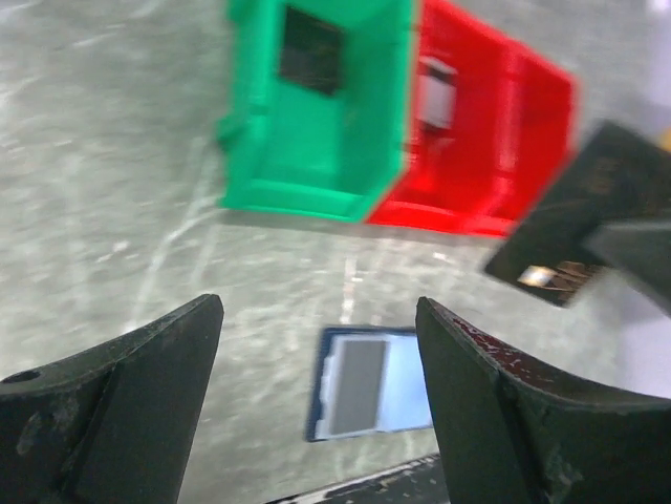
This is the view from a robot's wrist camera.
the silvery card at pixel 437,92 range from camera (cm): 39.9
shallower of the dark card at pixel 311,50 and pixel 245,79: pixel 245,79
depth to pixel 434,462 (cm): 46.2
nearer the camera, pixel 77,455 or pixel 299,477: pixel 77,455
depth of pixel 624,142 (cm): 16.5
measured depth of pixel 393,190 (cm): 32.6
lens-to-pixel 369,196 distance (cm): 32.2
